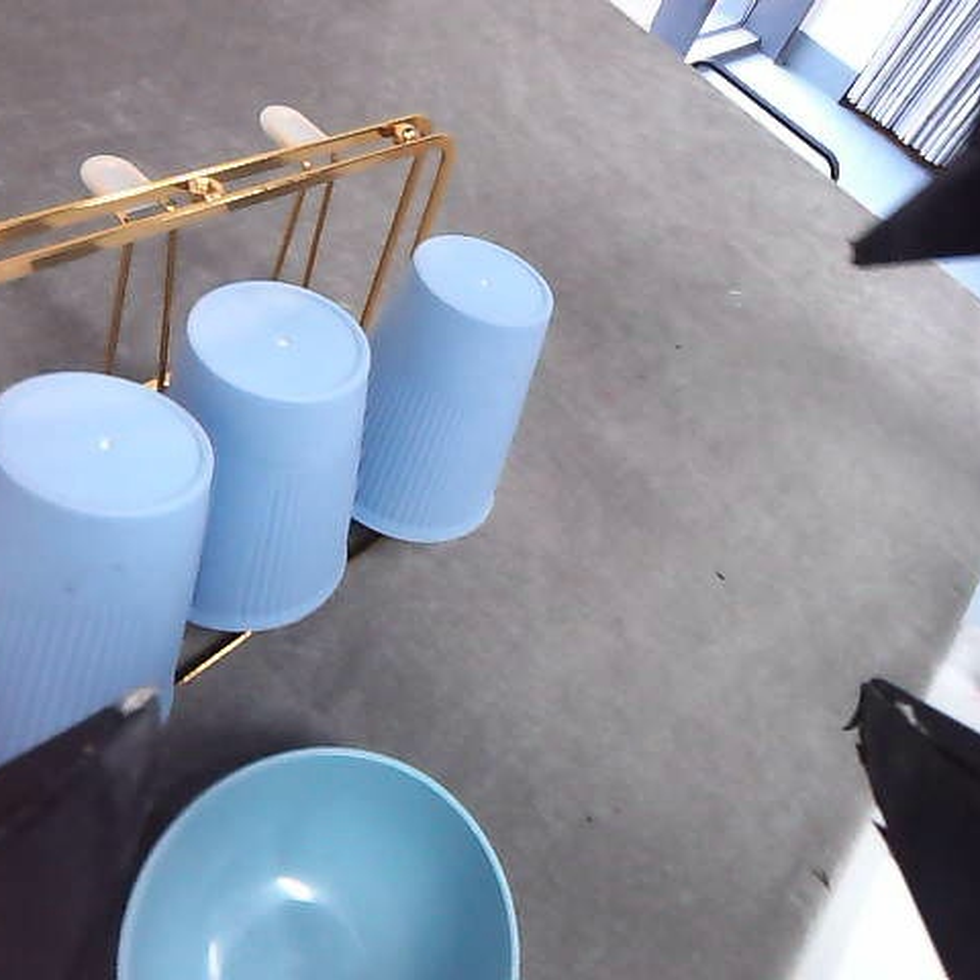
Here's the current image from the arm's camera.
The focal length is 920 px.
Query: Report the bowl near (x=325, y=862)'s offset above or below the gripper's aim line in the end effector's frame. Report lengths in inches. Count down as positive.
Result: +6.6
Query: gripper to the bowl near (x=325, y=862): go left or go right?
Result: left
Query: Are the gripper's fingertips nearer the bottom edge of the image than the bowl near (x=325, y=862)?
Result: no
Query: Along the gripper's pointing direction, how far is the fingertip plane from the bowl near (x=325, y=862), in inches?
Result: 6.2
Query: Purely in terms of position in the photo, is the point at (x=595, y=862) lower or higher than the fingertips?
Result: lower
